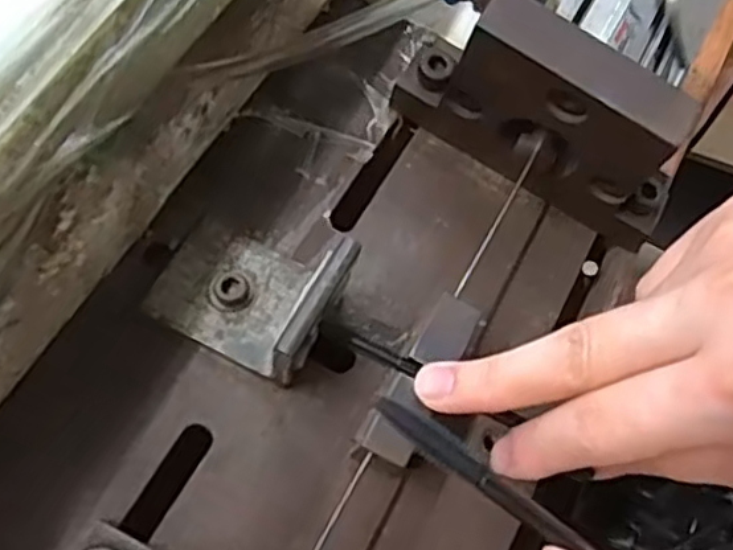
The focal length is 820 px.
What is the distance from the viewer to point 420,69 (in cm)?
27.4

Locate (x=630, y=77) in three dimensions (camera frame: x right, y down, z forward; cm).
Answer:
(7.8, -5.9, 22.9)

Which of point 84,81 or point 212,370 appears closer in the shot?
point 84,81

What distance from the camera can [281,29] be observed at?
315 mm

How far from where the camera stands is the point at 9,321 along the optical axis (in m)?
0.28

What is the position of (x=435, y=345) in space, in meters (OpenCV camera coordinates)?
(0.021, 0.020, 0.241)

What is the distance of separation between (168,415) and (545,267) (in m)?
0.13

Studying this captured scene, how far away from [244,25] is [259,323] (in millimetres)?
124

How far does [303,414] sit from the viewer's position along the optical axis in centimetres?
26.2

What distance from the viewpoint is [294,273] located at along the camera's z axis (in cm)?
26.8

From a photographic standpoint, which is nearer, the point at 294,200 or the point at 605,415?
the point at 605,415

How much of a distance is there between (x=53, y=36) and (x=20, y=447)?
0.384 feet

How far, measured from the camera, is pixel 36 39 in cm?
19.2

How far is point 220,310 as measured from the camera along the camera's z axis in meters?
0.26

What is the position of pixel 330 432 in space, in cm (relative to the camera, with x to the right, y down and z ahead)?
(-0.9, 4.7, 26.1)

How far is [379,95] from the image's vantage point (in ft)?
0.97

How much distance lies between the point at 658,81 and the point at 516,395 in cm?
10.2

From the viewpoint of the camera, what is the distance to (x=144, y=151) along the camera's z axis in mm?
297

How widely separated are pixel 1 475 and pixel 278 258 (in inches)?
3.59

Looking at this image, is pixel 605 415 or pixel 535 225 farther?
pixel 535 225

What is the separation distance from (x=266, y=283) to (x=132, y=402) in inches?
1.95

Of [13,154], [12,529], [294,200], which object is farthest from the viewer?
[294,200]

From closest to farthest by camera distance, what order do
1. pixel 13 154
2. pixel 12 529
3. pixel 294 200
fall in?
pixel 13 154
pixel 12 529
pixel 294 200
